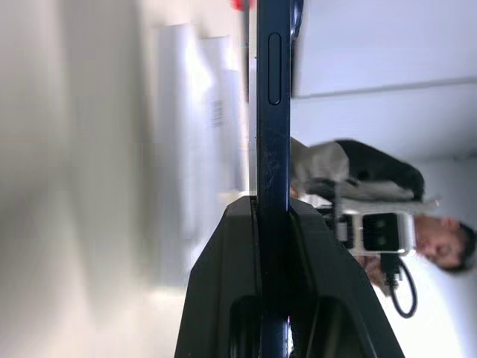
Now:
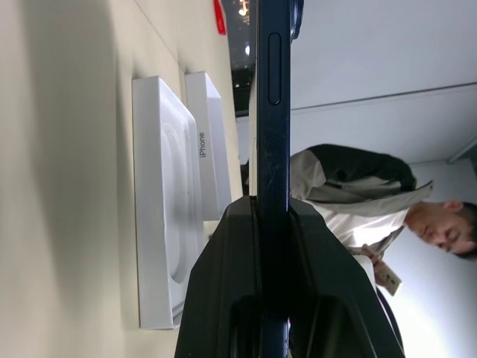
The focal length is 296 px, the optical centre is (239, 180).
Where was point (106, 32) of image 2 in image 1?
out of view
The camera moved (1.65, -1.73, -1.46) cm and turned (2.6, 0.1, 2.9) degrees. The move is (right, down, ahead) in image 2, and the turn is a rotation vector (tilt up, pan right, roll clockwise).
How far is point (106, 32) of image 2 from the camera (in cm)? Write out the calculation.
In image 1: out of view, so can't triangulate
Depth: about 18.4 cm
